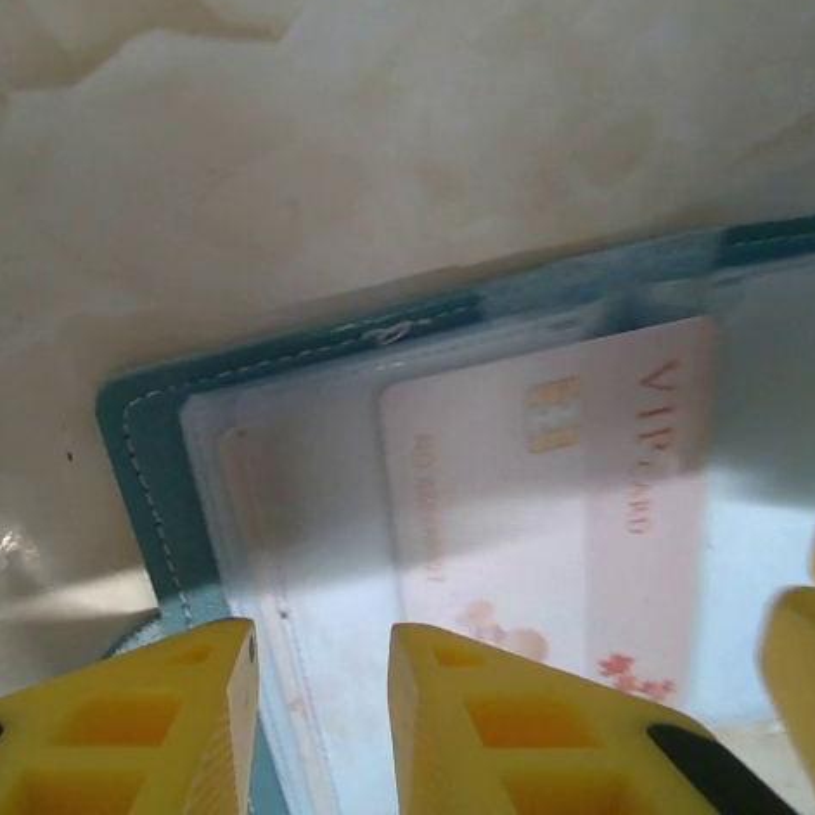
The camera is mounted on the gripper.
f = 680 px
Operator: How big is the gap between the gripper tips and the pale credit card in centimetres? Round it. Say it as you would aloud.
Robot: four centimetres
